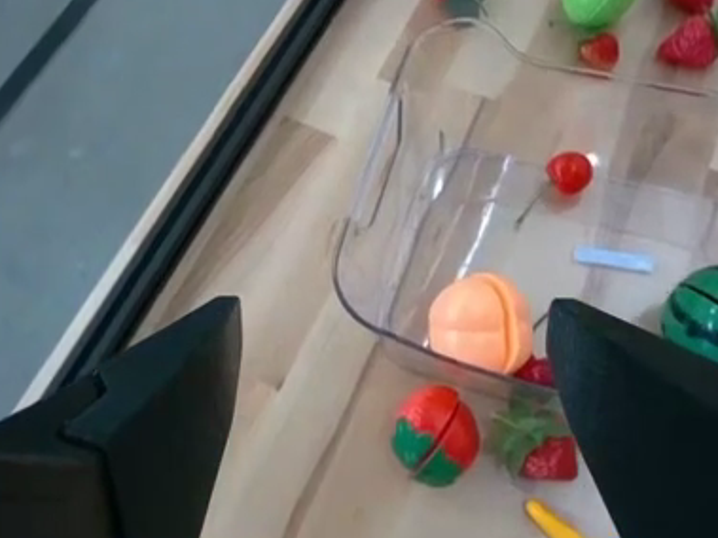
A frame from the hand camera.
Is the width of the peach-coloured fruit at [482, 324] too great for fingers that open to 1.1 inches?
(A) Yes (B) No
A
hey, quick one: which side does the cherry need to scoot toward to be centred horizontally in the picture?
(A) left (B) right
A
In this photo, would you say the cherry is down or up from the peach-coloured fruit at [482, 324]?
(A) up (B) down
A
